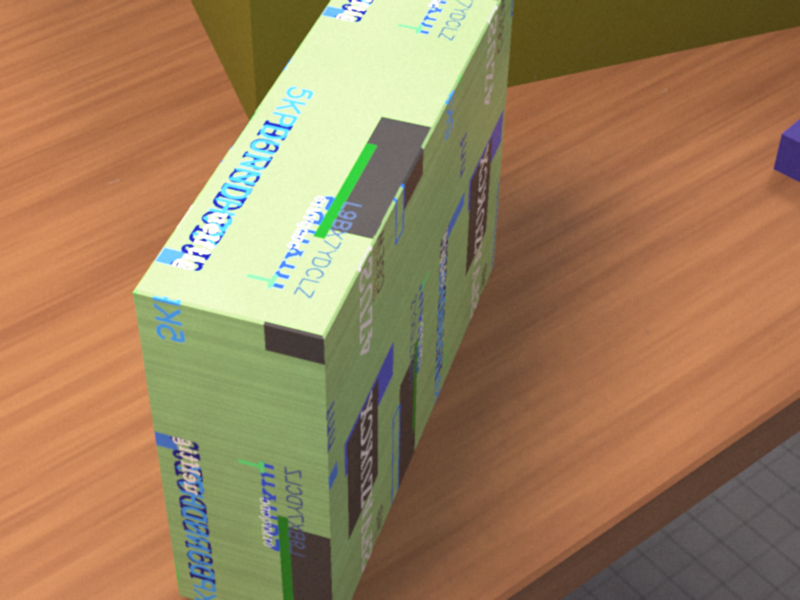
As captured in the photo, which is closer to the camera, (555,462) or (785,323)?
(555,462)

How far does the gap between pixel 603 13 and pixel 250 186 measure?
336 millimetres

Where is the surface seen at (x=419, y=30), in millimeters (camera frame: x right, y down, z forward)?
(7, -94, 515)

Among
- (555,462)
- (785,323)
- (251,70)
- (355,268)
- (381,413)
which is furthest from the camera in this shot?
(251,70)

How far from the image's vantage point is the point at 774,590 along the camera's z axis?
160.7cm

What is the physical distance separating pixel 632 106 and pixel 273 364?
1.206 feet

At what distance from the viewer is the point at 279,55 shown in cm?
68.2

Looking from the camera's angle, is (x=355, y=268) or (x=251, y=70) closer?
(x=355, y=268)

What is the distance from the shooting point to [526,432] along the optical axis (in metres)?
0.577

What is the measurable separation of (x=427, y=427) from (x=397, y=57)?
153 millimetres

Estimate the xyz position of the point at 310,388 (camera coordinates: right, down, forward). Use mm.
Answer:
(-26, 25, 421)

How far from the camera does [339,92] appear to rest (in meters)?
0.488

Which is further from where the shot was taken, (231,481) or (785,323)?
(785,323)

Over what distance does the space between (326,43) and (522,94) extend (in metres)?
0.248

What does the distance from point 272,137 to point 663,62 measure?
1.144 ft

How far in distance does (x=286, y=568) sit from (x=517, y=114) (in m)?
0.316

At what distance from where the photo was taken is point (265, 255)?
16.89 inches

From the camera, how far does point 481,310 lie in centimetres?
62.7

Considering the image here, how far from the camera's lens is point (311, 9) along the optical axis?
2.204 feet

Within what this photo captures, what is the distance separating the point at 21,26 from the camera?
779 mm

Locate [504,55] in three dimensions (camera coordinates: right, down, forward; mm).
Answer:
(40, -93, 560)

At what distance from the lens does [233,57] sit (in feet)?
2.370

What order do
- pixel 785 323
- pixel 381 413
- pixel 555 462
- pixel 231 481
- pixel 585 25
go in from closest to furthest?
1. pixel 231 481
2. pixel 381 413
3. pixel 555 462
4. pixel 785 323
5. pixel 585 25
